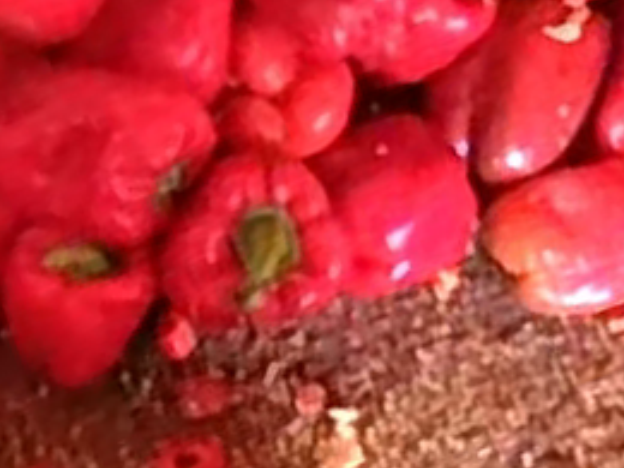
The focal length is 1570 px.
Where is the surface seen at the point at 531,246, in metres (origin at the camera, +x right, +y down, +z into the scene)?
(0.112, 0.006, 0.803)

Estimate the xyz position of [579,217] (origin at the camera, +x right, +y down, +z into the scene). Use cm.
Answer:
(13.6, -0.9, 80.0)

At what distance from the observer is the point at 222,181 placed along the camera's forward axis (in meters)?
0.74

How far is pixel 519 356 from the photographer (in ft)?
2.66

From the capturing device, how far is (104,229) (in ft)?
2.38

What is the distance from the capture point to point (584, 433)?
797 mm

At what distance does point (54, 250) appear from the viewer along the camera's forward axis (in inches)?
28.74

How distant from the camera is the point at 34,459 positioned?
2.538 feet

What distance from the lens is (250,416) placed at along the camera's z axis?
2.581ft

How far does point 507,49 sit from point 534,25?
0.02 m

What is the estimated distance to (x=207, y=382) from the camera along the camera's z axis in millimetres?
794

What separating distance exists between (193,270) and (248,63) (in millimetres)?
114

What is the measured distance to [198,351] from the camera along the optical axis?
0.80 meters

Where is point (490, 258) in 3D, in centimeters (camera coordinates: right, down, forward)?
(9.2, 1.2, 81.1)

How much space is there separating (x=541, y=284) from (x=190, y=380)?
7.32 inches
